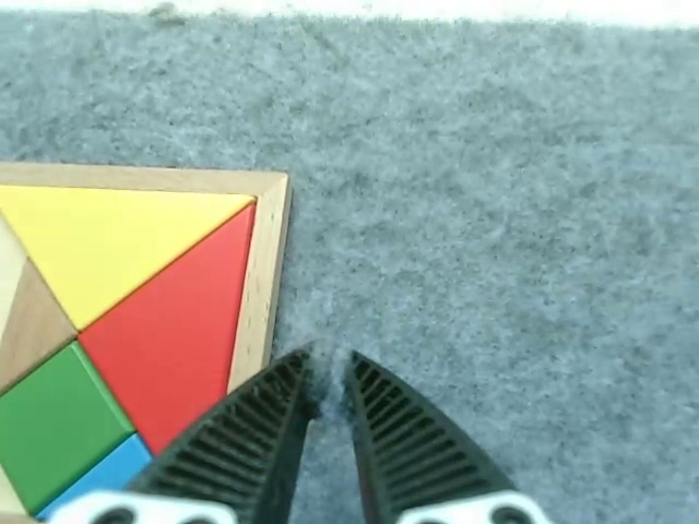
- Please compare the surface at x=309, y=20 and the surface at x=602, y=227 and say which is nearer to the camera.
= surface at x=602, y=227
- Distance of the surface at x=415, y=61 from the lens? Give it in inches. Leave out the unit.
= 7.6
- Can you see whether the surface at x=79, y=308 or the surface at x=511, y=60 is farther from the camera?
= surface at x=511, y=60
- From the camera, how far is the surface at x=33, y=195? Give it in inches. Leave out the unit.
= 6.6
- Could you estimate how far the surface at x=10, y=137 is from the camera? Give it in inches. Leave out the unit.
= 7.4
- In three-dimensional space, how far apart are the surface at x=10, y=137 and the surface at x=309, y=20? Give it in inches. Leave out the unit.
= 4.9
